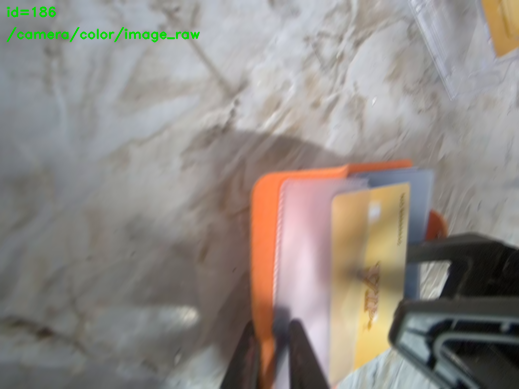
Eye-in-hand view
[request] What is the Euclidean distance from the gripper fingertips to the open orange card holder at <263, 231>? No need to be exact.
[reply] 4 centimeters from the fingertips.
